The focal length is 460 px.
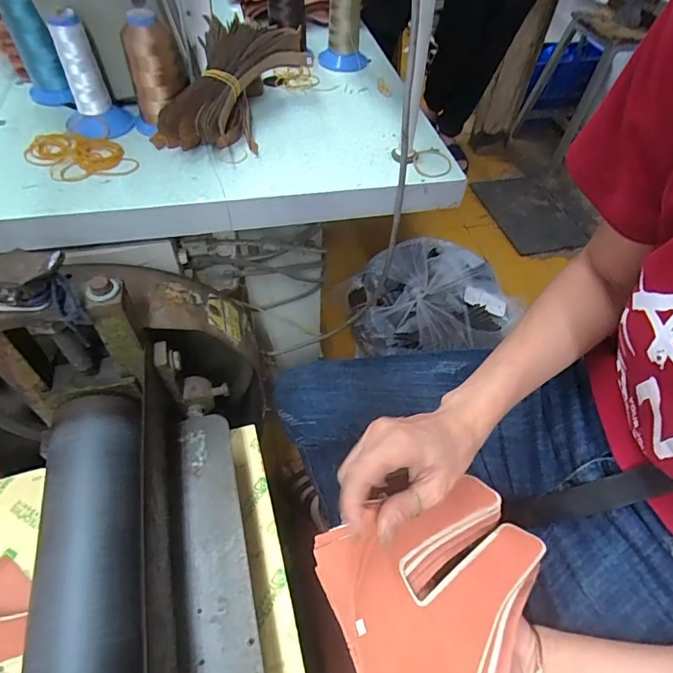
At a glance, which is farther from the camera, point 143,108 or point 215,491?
point 143,108

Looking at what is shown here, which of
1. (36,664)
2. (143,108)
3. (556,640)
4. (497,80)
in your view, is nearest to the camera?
(36,664)

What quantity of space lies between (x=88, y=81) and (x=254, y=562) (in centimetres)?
52.5

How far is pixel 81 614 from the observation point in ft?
1.038

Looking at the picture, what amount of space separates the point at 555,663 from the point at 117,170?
572 mm

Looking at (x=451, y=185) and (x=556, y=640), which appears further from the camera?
(x=451, y=185)

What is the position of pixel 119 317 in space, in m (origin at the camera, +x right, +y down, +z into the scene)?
(-0.174, -0.016, 0.369)

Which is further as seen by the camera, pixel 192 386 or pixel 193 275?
pixel 193 275

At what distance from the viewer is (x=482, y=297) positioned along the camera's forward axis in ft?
3.515

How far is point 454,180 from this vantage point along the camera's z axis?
479mm

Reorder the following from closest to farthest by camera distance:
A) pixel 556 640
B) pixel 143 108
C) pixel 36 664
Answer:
1. pixel 36 664
2. pixel 556 640
3. pixel 143 108

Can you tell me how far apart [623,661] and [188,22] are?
835 millimetres

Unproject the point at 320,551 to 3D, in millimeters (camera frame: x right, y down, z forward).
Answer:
(-12, 161, 350)

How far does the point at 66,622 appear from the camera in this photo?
0.313 m

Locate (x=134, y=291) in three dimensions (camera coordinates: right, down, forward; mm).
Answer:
(-191, -43, 434)

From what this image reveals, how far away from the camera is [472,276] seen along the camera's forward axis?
109.2 cm

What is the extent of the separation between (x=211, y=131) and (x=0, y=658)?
0.523m

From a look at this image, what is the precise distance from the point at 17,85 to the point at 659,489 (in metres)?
0.805

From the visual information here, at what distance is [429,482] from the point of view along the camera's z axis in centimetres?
32.9

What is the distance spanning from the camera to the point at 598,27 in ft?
4.828

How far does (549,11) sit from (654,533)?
176.1 cm

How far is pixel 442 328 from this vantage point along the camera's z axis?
39.38 inches

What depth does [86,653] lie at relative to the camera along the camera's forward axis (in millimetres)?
305
